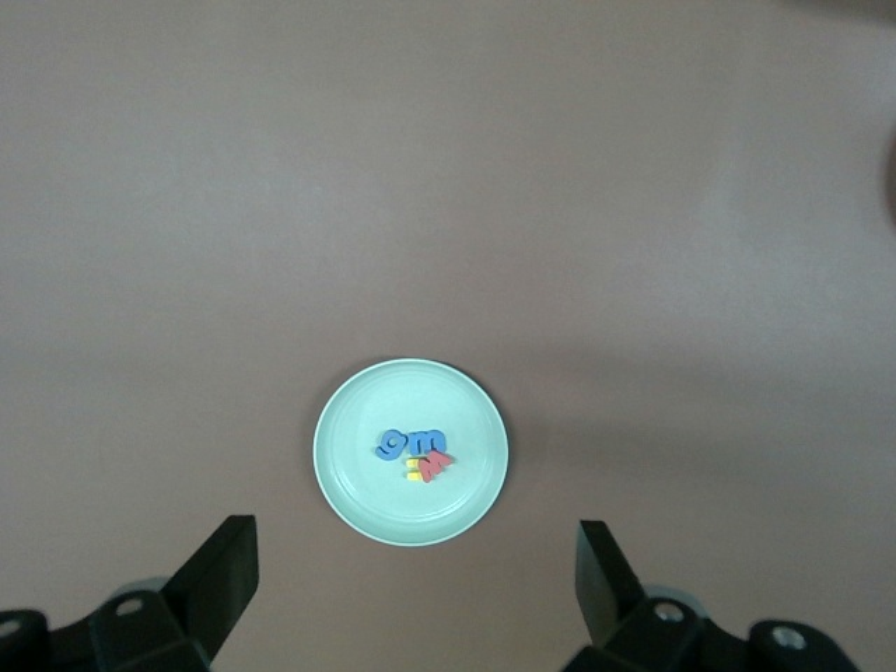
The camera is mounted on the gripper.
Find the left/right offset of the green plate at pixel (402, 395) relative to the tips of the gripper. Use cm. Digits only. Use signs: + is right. -4.3
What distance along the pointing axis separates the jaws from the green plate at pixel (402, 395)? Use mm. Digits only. 404
